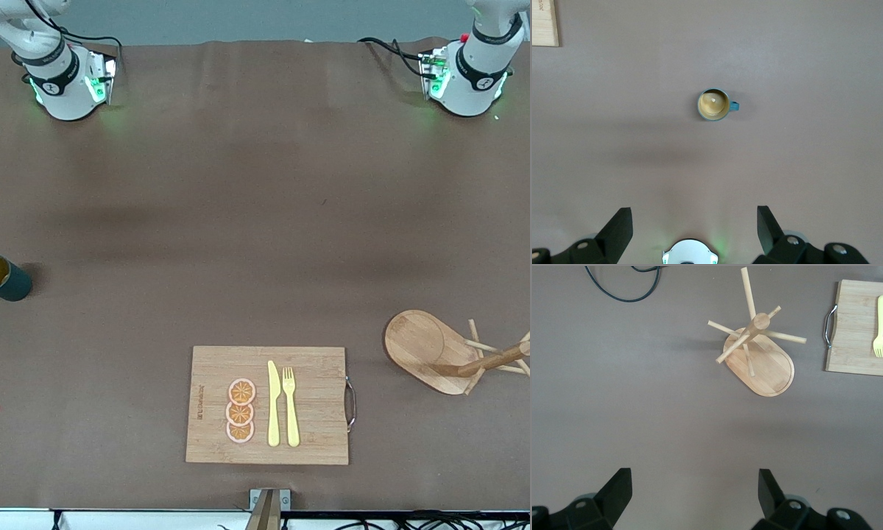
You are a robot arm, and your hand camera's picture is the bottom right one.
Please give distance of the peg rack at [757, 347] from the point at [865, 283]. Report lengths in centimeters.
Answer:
Around 32.0cm.
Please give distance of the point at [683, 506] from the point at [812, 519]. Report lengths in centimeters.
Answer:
Around 64.3cm.
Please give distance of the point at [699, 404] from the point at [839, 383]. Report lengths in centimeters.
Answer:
Around 40.4cm.
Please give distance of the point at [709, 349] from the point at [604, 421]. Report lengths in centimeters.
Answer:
Around 37.4cm.
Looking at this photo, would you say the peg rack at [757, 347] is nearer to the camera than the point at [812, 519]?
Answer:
No.
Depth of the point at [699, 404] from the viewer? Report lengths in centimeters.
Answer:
Around 62.8cm.
